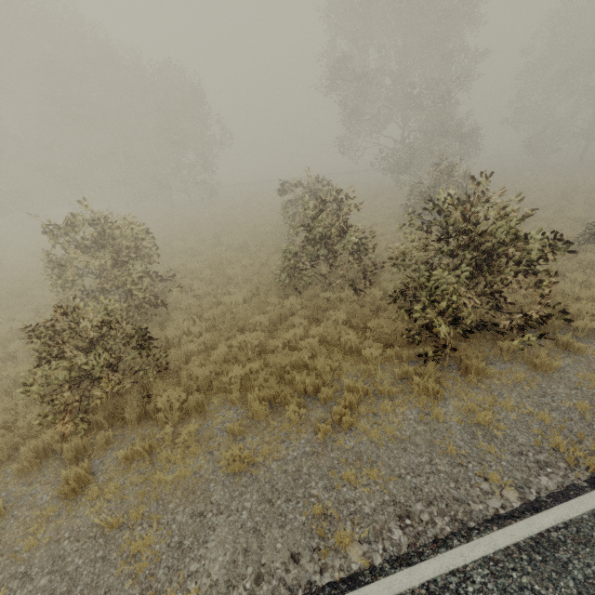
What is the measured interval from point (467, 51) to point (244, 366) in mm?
30909

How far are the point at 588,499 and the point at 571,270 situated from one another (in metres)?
8.58

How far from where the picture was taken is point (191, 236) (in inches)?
741

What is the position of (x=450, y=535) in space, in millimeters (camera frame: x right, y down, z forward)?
(1954, 3035, 3801)

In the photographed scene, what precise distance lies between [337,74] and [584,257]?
18998 millimetres

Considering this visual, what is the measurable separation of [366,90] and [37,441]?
25568 mm

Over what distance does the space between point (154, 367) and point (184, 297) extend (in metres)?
2.86

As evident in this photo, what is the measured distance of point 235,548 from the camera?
392cm

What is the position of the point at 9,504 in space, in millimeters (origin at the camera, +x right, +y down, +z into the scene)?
(-4579, 3292, 4734)

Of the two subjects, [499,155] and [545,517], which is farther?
[499,155]

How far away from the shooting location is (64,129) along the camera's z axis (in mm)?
24031

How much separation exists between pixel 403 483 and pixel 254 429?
2669mm

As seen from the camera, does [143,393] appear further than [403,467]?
Yes

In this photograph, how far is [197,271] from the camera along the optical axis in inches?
523

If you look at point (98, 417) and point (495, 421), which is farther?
point (98, 417)

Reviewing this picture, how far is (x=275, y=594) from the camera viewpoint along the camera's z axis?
345 cm

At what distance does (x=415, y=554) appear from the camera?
3627mm

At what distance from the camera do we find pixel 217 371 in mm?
6859

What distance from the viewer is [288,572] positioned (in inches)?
143

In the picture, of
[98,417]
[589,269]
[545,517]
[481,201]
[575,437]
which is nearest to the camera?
[545,517]

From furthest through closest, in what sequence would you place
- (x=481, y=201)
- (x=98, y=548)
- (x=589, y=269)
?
(x=589, y=269)
(x=481, y=201)
(x=98, y=548)

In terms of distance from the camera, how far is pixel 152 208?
30.0m

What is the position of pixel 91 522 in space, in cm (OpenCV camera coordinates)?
(-303, 330, 438)
